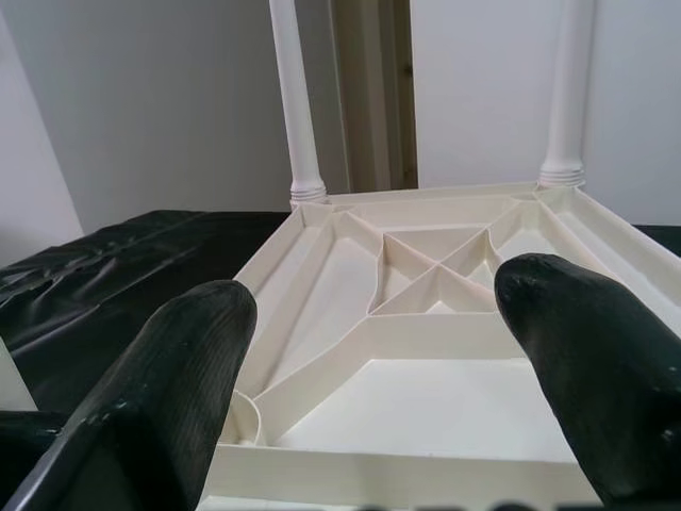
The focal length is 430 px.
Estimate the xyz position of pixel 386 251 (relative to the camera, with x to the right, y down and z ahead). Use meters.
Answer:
(0.042, 0.001, 0.390)

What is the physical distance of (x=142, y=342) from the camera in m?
0.068

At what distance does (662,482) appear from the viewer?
60 mm

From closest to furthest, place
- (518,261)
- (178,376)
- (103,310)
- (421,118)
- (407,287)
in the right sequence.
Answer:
(178,376) → (518,261) → (407,287) → (103,310) → (421,118)

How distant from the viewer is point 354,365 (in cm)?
26.3

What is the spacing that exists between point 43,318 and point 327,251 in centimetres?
29.6

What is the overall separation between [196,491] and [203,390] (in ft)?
0.053

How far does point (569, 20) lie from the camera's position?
471mm

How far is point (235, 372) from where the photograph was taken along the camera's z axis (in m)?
0.088

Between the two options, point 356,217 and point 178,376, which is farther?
point 356,217

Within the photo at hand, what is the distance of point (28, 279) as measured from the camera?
0.542 metres

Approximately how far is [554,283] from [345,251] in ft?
1.276

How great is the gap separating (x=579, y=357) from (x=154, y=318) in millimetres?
73

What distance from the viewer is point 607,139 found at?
1.613 feet

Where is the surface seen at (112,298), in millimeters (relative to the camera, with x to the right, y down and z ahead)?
(-249, 52, 468)

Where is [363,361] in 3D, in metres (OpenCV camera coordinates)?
(0.014, 0.069, 0.267)

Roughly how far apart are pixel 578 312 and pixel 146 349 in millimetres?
71

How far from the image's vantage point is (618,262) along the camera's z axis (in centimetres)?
33.8

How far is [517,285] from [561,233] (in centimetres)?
35.3

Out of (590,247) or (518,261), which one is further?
(590,247)

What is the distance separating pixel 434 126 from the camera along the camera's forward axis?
629 mm

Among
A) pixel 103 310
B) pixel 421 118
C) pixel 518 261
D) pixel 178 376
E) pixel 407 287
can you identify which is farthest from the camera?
pixel 421 118

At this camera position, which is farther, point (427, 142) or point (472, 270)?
point (427, 142)
